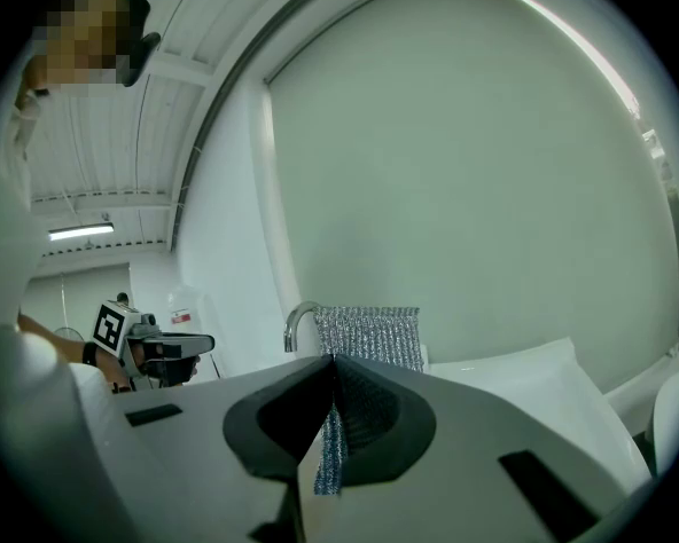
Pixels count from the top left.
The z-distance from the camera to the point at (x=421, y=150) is 37.3 cm.
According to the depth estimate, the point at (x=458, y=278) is 35.5 cm from the camera.
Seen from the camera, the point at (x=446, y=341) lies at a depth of 37.4 cm.
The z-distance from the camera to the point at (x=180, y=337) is 19.2 cm.
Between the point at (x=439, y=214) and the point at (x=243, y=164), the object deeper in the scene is the point at (x=243, y=164).
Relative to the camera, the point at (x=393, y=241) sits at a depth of 44.0 cm.
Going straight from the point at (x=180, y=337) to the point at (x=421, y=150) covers 63.3 cm.
